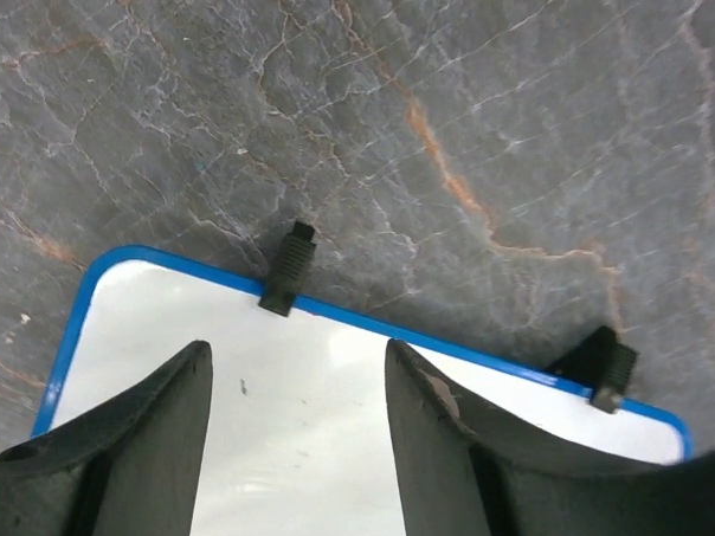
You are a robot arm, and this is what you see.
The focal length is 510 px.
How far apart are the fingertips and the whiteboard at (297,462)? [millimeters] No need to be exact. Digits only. 96
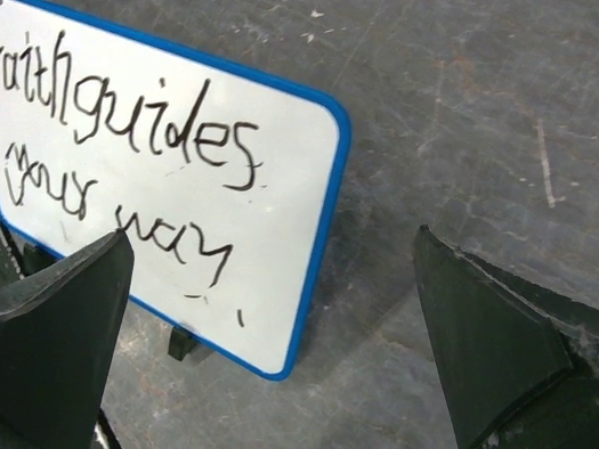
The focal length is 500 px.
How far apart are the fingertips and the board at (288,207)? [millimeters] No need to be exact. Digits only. 127
